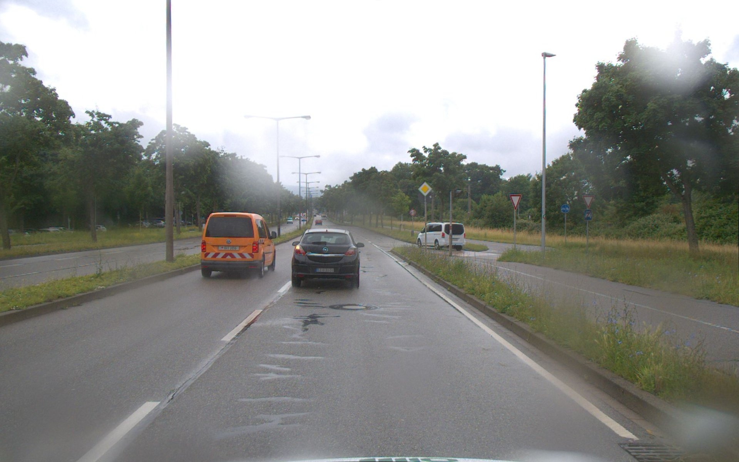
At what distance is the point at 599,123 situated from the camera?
30695mm

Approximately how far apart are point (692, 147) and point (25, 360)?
37.4 meters

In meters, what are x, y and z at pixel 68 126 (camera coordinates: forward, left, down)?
(35.44, 17.52, -5.47)

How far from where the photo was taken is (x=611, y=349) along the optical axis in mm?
6606

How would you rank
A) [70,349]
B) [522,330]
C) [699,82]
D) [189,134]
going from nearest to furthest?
[70,349], [522,330], [699,82], [189,134]

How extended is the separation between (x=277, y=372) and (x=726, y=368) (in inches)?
166

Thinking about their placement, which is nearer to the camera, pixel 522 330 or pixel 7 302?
pixel 522 330

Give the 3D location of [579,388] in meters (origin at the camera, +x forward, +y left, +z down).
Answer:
(6.12, -2.01, 1.51)

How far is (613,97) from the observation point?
99.0ft

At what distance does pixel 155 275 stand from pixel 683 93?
25732 mm

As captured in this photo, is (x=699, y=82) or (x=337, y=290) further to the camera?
(x=699, y=82)

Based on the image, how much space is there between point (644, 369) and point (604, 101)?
26930 mm

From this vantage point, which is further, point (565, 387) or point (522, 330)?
point (522, 330)

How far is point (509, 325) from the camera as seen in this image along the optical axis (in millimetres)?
9963

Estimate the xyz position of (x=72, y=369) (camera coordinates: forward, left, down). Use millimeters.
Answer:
(6559, 3198, 1432)

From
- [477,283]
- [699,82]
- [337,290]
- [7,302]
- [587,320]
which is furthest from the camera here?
[699,82]

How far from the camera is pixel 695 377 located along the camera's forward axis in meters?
5.25

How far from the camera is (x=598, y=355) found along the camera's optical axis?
6.79 metres

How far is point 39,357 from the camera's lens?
7109mm

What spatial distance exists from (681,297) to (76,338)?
10.5 metres

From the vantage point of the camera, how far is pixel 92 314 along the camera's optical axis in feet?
34.3

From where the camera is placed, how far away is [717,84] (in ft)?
100

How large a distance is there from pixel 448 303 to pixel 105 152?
3814 cm
